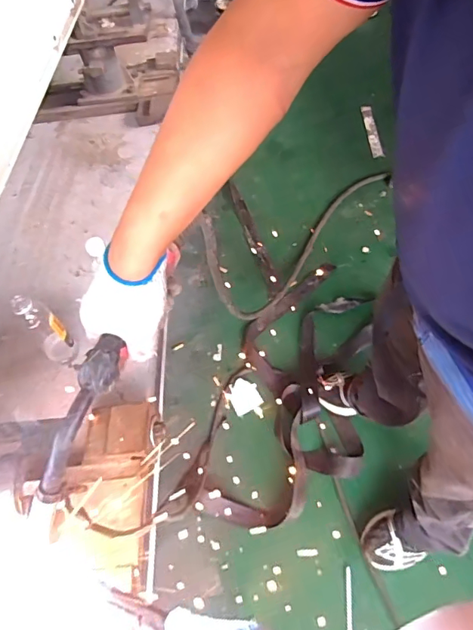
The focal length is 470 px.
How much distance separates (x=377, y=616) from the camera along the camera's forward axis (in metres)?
1.223

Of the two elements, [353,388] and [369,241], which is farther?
[369,241]

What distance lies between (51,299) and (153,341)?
0.613 m

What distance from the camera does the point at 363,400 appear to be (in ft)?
4.172

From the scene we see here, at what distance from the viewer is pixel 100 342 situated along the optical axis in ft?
1.644

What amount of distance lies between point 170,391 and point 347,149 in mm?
1126

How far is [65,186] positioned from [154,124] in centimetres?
30.7

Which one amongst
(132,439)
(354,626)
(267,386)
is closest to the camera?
(132,439)

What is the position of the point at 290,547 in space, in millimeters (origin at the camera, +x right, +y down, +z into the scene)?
(127, 499, 1226)

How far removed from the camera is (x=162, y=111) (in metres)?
1.259

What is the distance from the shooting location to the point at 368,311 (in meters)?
1.484

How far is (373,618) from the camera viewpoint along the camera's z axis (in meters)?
1.224

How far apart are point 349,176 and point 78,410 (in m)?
1.528

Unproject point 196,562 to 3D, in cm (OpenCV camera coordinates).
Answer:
(-8.4, 50.6, 118.6)

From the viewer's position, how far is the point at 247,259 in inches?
65.15

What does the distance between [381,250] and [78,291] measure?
103.3 cm

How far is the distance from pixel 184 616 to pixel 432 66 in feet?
1.752

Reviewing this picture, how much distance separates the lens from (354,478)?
127.9cm

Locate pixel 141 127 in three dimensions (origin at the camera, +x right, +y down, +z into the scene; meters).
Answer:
(-0.282, -0.558, 1.290)

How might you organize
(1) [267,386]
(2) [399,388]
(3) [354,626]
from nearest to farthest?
(2) [399,388]
(3) [354,626]
(1) [267,386]

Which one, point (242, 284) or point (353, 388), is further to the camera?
point (242, 284)

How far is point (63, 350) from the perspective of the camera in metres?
0.954

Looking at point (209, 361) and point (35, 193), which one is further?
point (209, 361)
